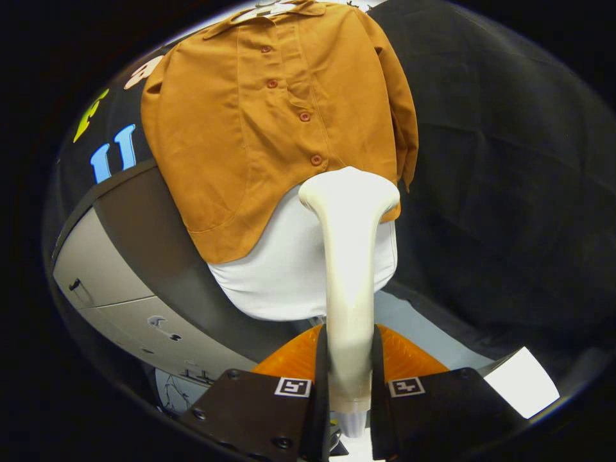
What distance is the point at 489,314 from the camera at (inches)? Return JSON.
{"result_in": 19.0}
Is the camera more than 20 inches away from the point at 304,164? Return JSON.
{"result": false}
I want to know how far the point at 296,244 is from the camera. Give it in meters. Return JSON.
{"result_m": 0.324}
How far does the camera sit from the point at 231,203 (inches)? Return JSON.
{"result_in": 11.3}
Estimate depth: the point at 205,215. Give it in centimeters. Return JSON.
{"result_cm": 28.8}
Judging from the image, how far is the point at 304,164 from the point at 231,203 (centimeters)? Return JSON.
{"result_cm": 12.2}
